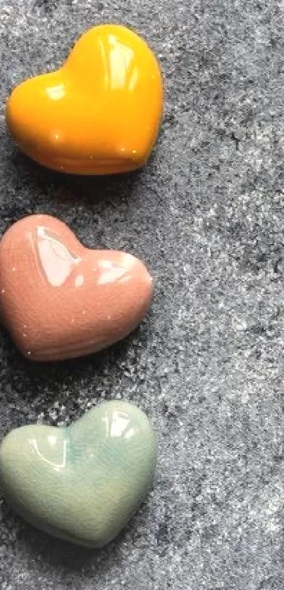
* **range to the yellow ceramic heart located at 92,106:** 36.2 centimetres
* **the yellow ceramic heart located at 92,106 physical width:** 3.8 centimetres
